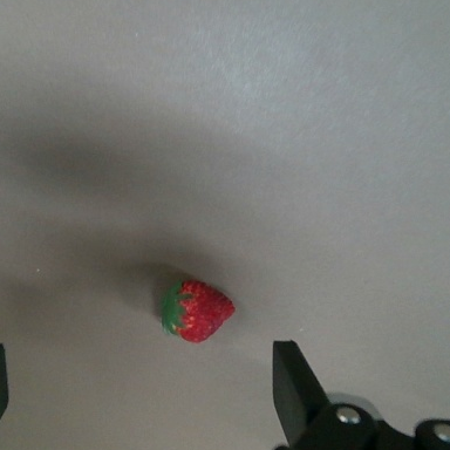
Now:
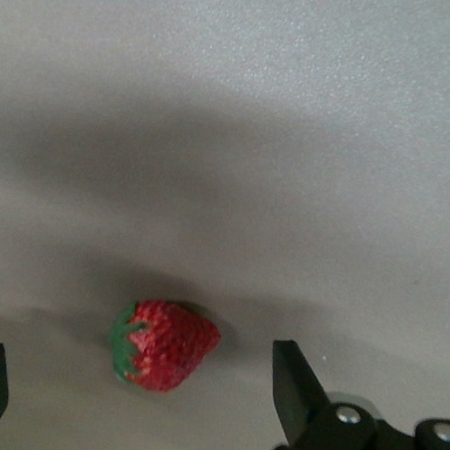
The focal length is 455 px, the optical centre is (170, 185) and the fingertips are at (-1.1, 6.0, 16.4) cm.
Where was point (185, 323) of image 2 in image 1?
[215, 296]
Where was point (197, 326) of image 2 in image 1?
[222, 299]
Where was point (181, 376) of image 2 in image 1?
[211, 332]
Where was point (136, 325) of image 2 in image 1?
[184, 295]
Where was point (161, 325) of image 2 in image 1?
[201, 296]
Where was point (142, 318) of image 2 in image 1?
[188, 291]
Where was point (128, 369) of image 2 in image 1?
[176, 324]
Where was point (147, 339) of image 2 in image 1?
[192, 305]
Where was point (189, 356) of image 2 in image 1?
[217, 319]
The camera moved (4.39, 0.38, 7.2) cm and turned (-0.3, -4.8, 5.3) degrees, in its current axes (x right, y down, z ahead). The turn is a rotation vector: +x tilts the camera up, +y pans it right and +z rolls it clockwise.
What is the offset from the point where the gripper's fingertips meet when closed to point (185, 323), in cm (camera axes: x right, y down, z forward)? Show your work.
Same point in image 1: (215, 296)
Lens distortion: small
With the camera's turn undone = (215, 296) rotated by (0.3, 4.8, -5.3) degrees = (264, 288)
Shift in x = 264 - 185 = 79 px
Pixels from centre = 264 - 170 = 94 px
Depth = (focal length * move right - pixels from centre * move ahead) / shift = (455 * 4.39 - 94 * 7.2) / 79 = (1997.45 - 676.8) / 79 = 1320.65 / 79 = 16.7 cm
Right of the camera = (x - centre x) * depth / focal length = (185 - 170) * 16.7 / 455 = 0.6 cm
Down from the camera = (y - centre y) * depth / focal length = (323 - 185) * 16.7 / 455 = 5.1 cm
Offset = (right, down, depth) - fingertips = (0.6, 5.1, 16.7) - (-1.1, 6.0, 16.4) = (1.7, -0.9, 0.3) cm
Between the fingers? yes
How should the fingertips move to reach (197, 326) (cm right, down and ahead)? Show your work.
Same point in image 1: (222, 299)
Lens distortion: small
With the camera's turn undone = (222, 299) rotated by (0.3, 4.8, -5.3) degrees = (271, 291)
Shift in x = 271 - 197 = 74 px
Pixels from centre = 271 - 170 = 101 px
Depth = (focal length * move right - pixels from centre * move ahead) / shift = (455 * 4.39 - 101 * 7.2) / 74 = (1997.45 - 727.2) / 74 = 1270.25 / 74 = 17.2 cm
Right of the camera = (x - centre x) * depth / focal length = (197 - 170) * 17.2 / 455 = 1.0 cm
Down from the camera = (y - centre y) * depth / focal length = (326 - 185) * 17.2 / 455 = 5.3 cm
Offset = (right, down, depth) - fingertips = (1.0, 5.3, 17.2) - (-1.1, 6.0, 16.4) = (2.1, -0.7, 0.8) cm
Between the fingers? maybe
